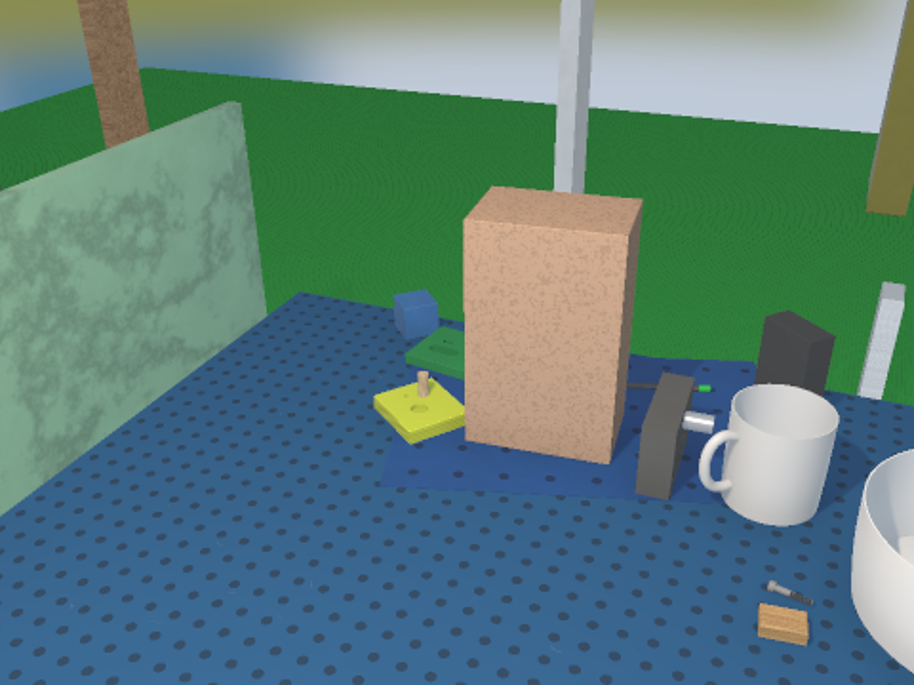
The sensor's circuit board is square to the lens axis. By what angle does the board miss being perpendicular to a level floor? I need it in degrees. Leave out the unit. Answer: 29
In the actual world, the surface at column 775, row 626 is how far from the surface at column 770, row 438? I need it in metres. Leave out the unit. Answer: 0.167
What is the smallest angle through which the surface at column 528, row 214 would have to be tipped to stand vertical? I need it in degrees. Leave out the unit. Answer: 90
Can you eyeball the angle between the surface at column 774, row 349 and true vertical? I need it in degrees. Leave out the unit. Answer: 0
